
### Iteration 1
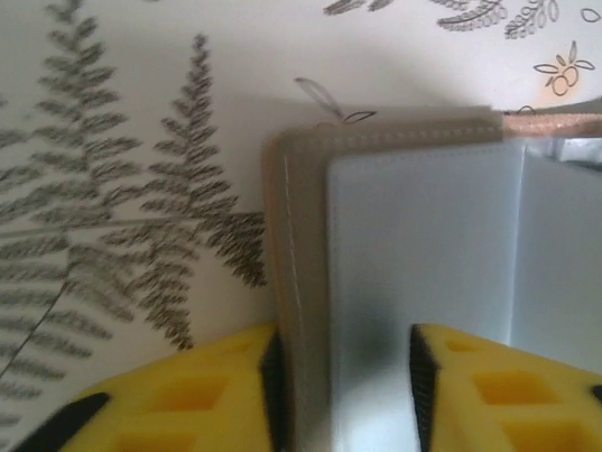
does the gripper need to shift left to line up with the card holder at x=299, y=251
yes


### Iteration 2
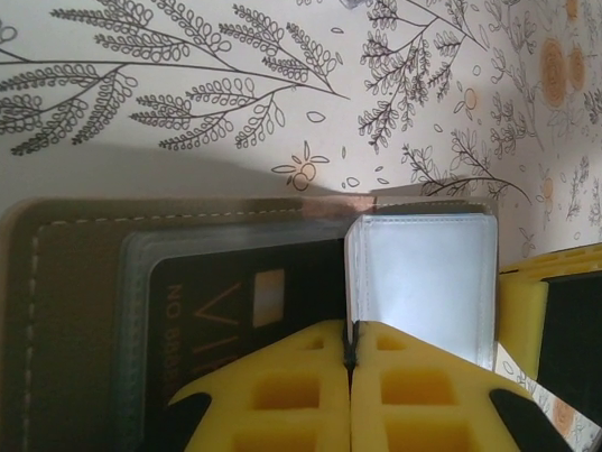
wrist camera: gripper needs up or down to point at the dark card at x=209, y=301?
up


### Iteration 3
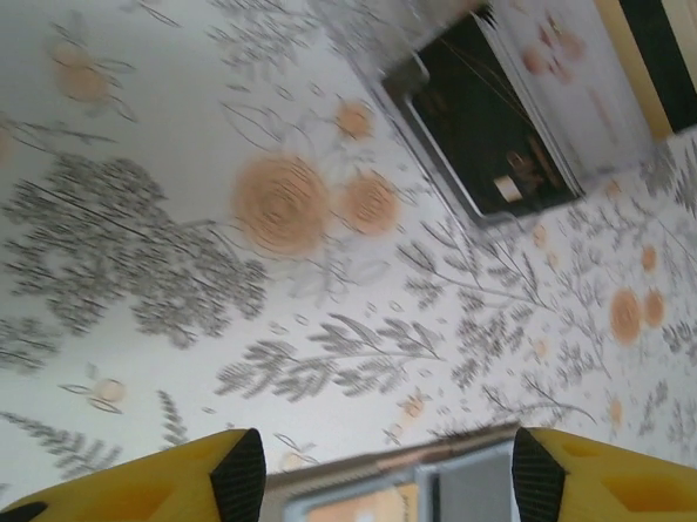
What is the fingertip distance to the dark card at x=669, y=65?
approx. 0.192 m


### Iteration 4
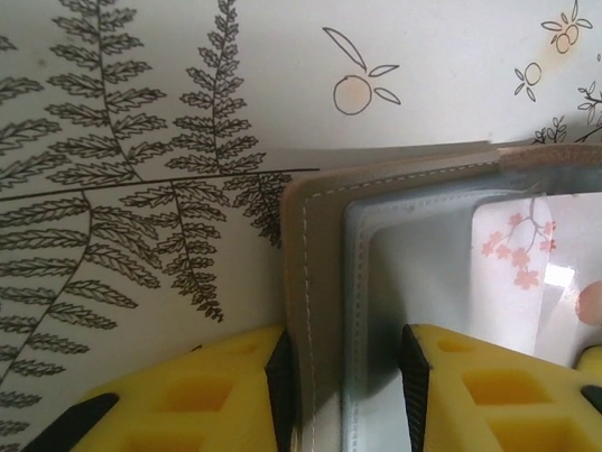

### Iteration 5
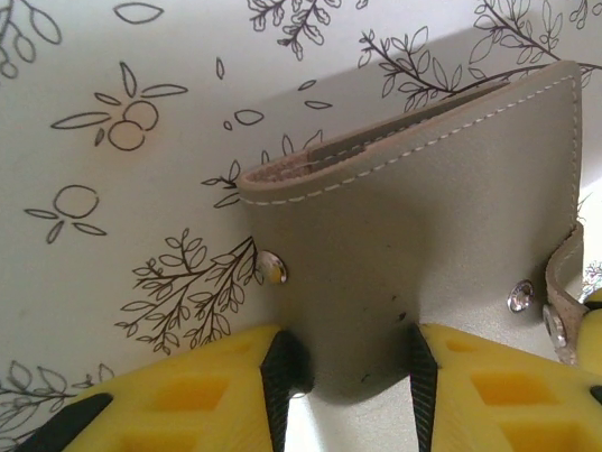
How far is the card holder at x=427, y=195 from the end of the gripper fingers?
approx. 0.037 m

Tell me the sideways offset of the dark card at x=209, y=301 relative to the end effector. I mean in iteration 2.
left: 0.027 m

